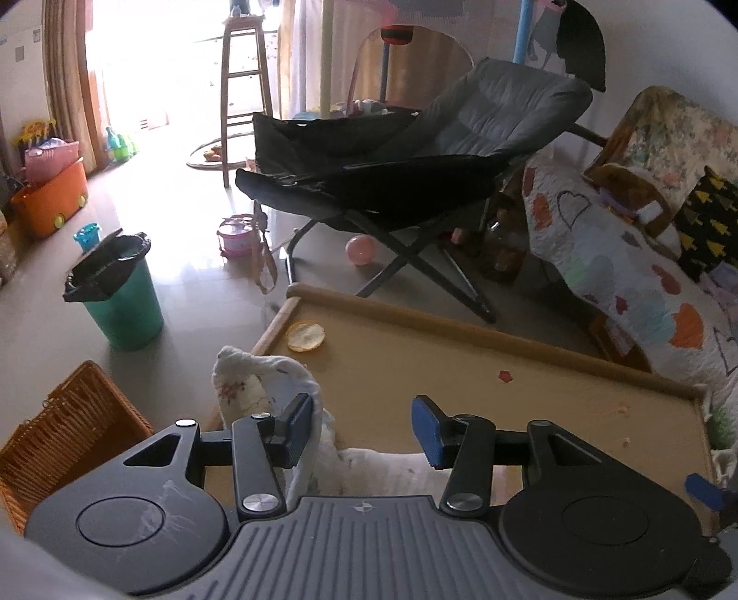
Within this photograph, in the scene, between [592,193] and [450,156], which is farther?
[592,193]

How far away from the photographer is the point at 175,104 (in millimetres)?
2470

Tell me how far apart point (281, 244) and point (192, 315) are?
1.432ft

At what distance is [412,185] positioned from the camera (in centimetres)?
63.0

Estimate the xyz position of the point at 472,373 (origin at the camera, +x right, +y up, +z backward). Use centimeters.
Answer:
(9.5, -4.6, -29.4)

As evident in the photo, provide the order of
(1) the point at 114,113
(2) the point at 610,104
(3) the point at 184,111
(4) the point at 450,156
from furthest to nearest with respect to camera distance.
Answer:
1. (3) the point at 184,111
2. (1) the point at 114,113
3. (2) the point at 610,104
4. (4) the point at 450,156

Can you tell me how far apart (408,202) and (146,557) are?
0.69m

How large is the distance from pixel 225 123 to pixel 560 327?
1.77m

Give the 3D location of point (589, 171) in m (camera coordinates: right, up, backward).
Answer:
(0.766, 0.508, -0.918)

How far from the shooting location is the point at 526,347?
30.7 centimetres

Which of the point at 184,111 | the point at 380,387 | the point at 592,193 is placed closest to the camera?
the point at 380,387

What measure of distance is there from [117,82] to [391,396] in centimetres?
341.3

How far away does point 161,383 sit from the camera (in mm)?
798

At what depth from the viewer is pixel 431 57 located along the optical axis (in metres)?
1.90

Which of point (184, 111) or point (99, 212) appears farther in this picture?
point (184, 111)

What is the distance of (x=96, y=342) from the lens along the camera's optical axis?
87.6cm

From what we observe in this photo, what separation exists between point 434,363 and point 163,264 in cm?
123.1

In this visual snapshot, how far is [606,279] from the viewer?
27.38 inches

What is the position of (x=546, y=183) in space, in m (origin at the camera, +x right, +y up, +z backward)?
(0.554, 0.415, -0.889)

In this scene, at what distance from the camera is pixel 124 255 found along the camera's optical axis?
78.8 centimetres

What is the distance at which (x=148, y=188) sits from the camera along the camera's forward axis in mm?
1715

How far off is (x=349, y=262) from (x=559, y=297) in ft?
2.54

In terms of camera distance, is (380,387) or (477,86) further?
(477,86)
